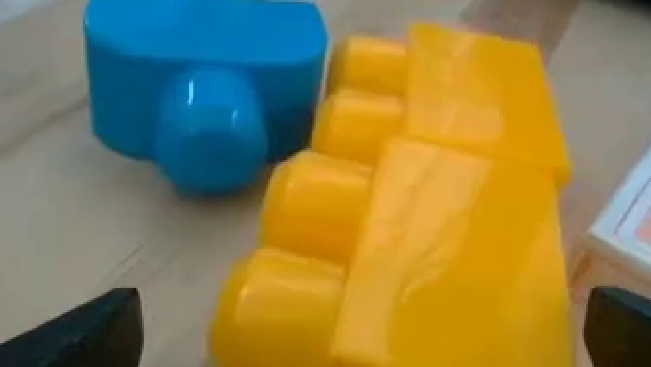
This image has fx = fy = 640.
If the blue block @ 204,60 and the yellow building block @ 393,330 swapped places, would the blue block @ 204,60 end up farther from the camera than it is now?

no

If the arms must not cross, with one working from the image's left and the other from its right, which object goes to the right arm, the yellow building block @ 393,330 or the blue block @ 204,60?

the yellow building block

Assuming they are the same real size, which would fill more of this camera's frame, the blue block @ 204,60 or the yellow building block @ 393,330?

the yellow building block

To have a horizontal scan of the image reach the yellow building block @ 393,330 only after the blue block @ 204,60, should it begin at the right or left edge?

left

